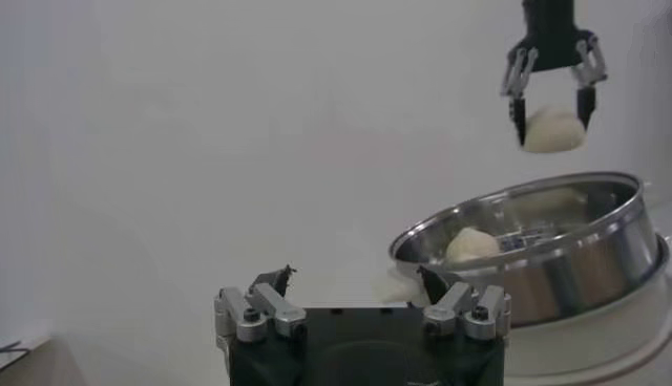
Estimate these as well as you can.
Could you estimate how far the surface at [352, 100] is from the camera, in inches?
27.6 inches
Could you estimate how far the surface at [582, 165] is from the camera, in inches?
29.7 inches
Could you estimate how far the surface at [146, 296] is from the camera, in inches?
27.1 inches
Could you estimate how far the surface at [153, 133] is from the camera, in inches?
26.3 inches
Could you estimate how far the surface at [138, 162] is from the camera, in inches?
26.3 inches
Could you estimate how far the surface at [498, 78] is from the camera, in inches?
28.6 inches
